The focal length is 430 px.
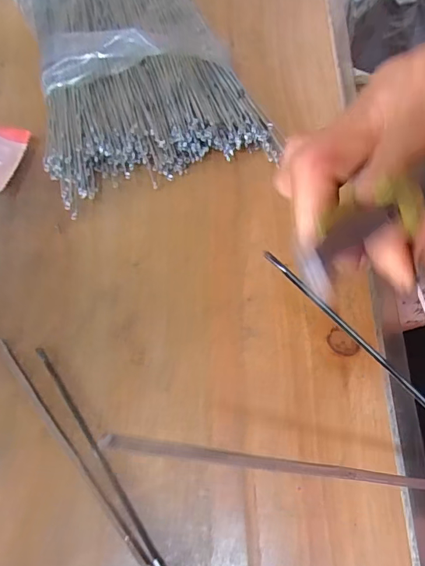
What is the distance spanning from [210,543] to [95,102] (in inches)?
11.70

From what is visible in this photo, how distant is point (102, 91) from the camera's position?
0.34 meters

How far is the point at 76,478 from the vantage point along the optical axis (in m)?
0.25

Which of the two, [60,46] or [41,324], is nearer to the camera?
[41,324]

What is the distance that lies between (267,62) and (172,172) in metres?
0.12

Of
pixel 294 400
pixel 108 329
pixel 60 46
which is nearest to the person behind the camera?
pixel 294 400

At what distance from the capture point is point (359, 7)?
1.890ft

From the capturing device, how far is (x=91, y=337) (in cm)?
28.3

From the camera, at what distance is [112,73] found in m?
0.34

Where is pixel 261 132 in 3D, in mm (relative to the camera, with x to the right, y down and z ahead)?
(38, -103, 324)

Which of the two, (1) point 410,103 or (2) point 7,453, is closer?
(1) point 410,103

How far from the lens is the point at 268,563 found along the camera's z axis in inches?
8.23

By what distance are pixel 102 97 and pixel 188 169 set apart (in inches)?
2.98

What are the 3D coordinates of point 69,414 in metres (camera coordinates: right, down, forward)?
(-0.082, 0.080, 0.264)

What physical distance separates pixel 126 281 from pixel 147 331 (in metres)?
0.04

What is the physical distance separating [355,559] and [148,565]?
0.11 meters

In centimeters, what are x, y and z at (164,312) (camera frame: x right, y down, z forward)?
(-2.8, 2.1, 28.1)

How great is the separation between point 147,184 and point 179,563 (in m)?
0.24

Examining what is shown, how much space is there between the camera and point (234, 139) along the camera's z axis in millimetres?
324

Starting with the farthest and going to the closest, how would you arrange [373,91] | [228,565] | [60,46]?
[60,46] → [228,565] → [373,91]

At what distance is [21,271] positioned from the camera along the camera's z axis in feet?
1.02

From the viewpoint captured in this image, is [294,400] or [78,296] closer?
[294,400]

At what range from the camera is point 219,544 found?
8.60 inches
